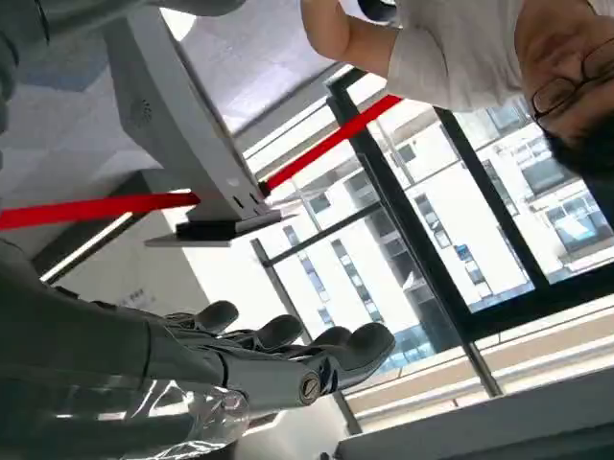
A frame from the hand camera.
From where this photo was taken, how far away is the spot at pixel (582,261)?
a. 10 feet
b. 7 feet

a

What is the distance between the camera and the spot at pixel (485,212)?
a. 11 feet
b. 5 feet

a

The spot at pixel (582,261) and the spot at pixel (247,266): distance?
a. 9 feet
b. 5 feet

a

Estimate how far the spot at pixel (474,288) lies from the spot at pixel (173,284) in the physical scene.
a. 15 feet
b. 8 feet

b

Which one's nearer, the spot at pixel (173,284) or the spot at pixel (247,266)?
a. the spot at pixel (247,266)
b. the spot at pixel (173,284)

b

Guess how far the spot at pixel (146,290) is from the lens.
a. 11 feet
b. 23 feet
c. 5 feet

a

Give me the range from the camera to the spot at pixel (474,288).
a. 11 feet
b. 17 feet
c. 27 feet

a

